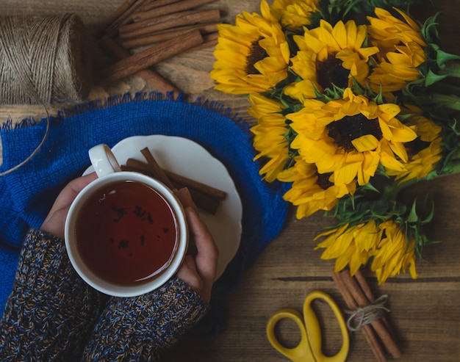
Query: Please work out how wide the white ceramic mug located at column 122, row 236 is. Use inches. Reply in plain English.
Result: The real-world width of the white ceramic mug located at column 122, row 236 is close to 4.1 in.
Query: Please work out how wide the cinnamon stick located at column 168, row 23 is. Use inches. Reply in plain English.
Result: The estimated width of the cinnamon stick located at column 168, row 23 is 0.5 in.
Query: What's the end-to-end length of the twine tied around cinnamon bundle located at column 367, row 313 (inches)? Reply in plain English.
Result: In real life, the twine tied around cinnamon bundle located at column 367, row 313 is about 1.8 in long.
